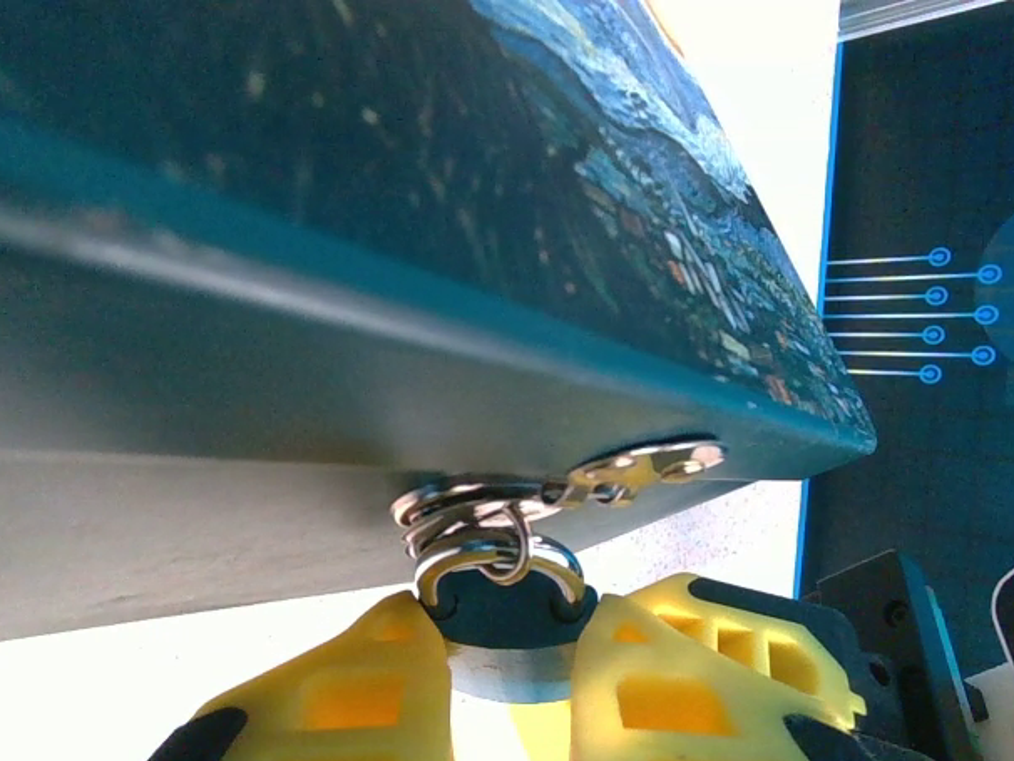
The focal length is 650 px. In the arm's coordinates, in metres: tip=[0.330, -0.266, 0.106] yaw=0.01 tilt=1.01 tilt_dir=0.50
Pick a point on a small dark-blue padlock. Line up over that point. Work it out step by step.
Small dark-blue padlock: pixel (496, 606)
Going straight down, the gripper lands at: (328, 581)
Offset right in the picture ≈ -0.007 m, after correcting for the viewing angle (in raw pixels, the point is right of the landing spot)
Offset up in the picture ≈ 0.008 m, after correcting for the viewing angle (in raw pixels, the point is below the landing spot)
Picture right, in the arm's axes = (cos(yaw), sin(yaw)) = (cos(0.01), sin(0.01)) = (1.000, 0.010)
Picture up, in the arm's axes = (-sin(yaw), cos(yaw)) = (-0.010, 1.000)
Move = offset right · picture right + offset up · picture up = -0.007 · (1.000, 0.010) + 0.008 · (-0.010, 1.000) = (-0.007, 0.008) m
Target = tip + move = (0.330, -0.266) + (-0.007, 0.008) = (0.323, -0.258) m
Length of the move = √((-0.007)² + 0.008²) = 0.011 m
Lined up to begin with (within 0.02 m)? 0.011 < 0.02, so yes
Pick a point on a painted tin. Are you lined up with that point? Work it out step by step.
Painted tin: pixel (387, 169)
Going straight down, the gripper lands at: (328, 581)
Offset right in the picture ≈ -0.044 m, after correcting for the viewing angle (in raw pixels, the point is right of the landing spot)
Offset up in the picture ≈ 0.052 m
Picture right, in the arm's axes = (cos(yaw), sin(yaw)) = (cos(0.01), sin(0.01)) = (1.000, 0.010)
Picture up, in the arm's axes = (-sin(yaw), cos(yaw)) = (-0.010, 1.000)
Move = offset right · picture right + offset up · picture up = -0.044 · (1.000, 0.010) + 0.052 · (-0.010, 1.000) = (-0.045, 0.052) m
Target = tip + move = (0.330, -0.266) + (-0.045, 0.052) = (0.285, -0.214) m
Length of the move = √((-0.045)² + 0.052²) = 0.069 m
Lined up (within 0.02 m)? 0.069 ≥ 0.02, so no
